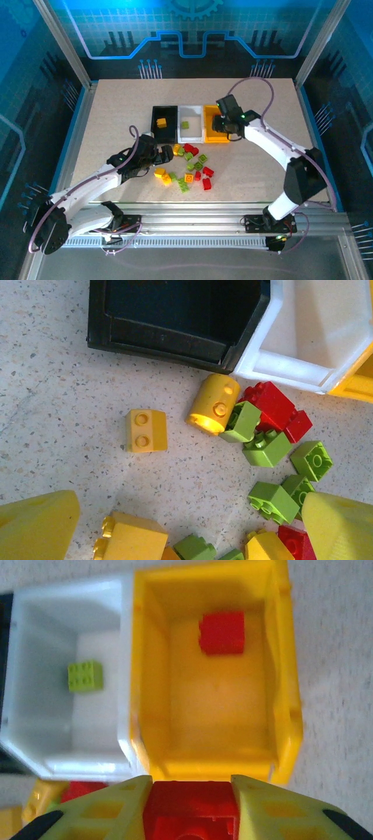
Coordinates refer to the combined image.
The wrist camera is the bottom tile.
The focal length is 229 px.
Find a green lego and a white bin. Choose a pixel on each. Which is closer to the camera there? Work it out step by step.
Green lego: pixel (86, 675), depth: about 25.2 cm
White bin: pixel (35, 752), depth: about 21.7 cm
Compare the depths: 21.7 < 25.2
Answer: white bin
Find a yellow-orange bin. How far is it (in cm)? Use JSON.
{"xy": [284, 676], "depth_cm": 15.7}
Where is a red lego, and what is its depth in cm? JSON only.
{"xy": [191, 808], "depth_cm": 7.4}
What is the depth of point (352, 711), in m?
0.212
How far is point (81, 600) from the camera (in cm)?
21.4
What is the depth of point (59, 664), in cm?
25.1
